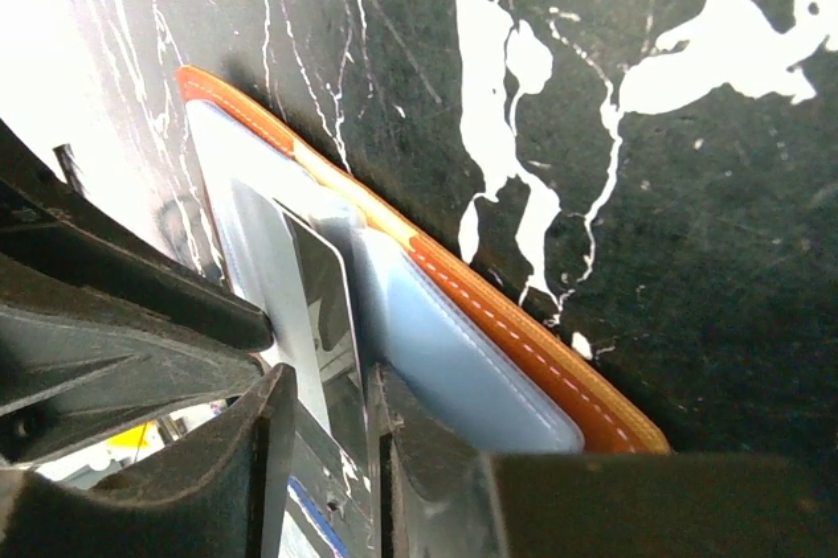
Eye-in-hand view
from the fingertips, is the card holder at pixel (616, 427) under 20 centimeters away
Yes.
